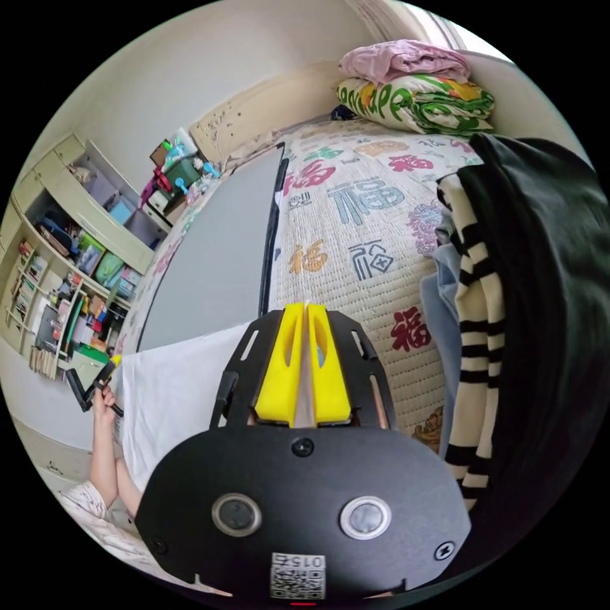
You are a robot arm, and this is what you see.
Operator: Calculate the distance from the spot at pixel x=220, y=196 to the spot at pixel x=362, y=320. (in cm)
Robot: 168 centimeters
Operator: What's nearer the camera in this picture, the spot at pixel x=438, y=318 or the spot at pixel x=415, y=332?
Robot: The spot at pixel x=438, y=318
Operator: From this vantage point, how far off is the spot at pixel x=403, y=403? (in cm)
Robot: 30 centimeters
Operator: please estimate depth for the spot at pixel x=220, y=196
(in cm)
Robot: 135 centimeters
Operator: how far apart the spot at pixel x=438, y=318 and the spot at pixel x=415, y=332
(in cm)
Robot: 8 centimeters
